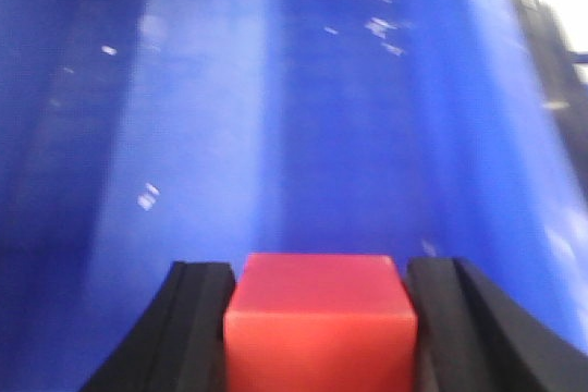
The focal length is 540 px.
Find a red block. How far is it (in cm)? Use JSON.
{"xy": [320, 343], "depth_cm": 9.3}
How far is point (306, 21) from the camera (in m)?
0.500
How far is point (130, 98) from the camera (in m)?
0.451
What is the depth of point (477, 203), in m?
0.304
